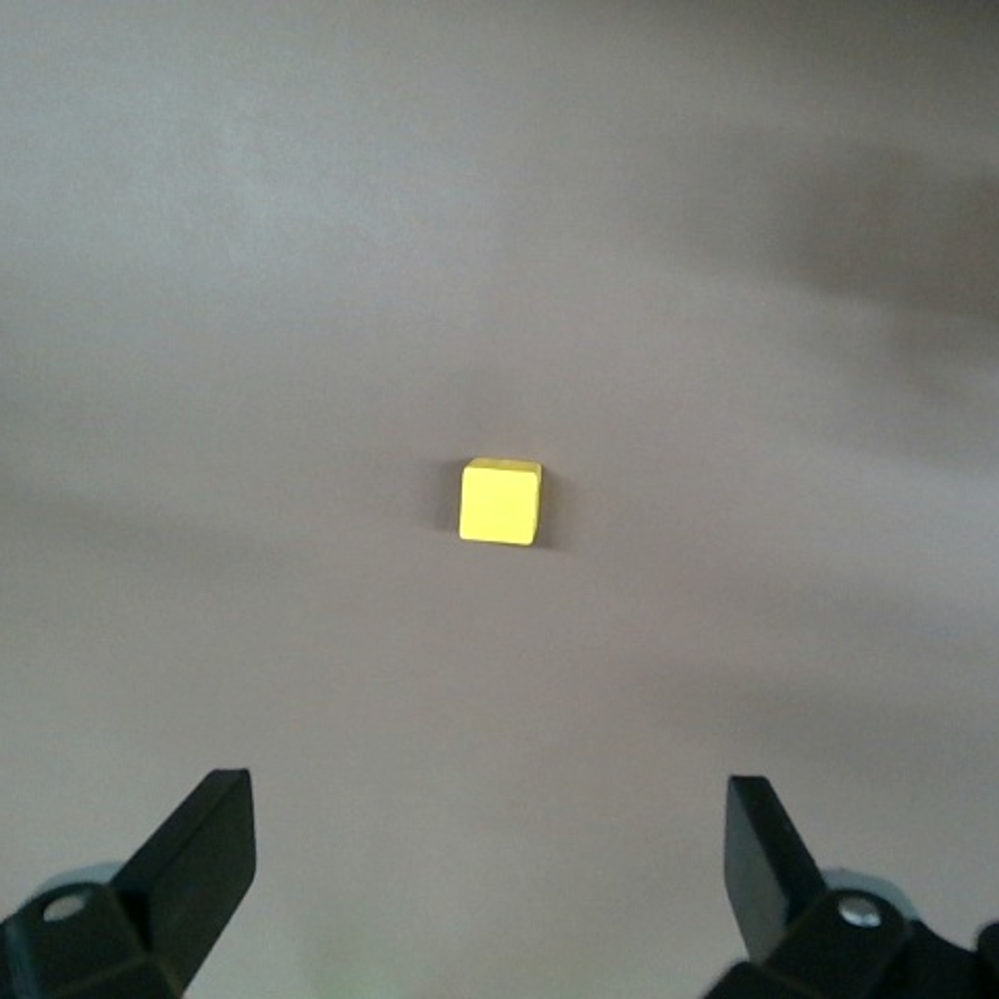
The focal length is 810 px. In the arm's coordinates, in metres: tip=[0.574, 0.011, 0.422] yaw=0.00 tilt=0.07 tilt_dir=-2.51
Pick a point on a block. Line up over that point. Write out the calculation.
Block: pixel (500, 490)
Going straight down, the gripper lands at: (563, 492)
Error right in the picture ≈ -0.041 m
Error up in the picture ≈ 0.009 m
Picture right, in the arm's axes = (cos(yaw), sin(yaw)) = (cos(0.00), sin(0.00)) = (1.000, 0.000)
Picture up, in the arm's axes = (-sin(yaw), cos(yaw)) = (0.000, 1.000)
Move = error right × picture right + error up × picture up = -0.041 × (1.000, 0.000) + 0.009 × (0.000, 1.000) = (-0.041, 0.009) m
New position = tip + move = (0.574, 0.011) + (-0.041, 0.009) = (0.533, 0.020) m
Length of the move = √((-0.041)² + 0.009²) = 0.042 m
Lined up to begin with (within 0.02 m)? 0.042 ≥ 0.02, so no
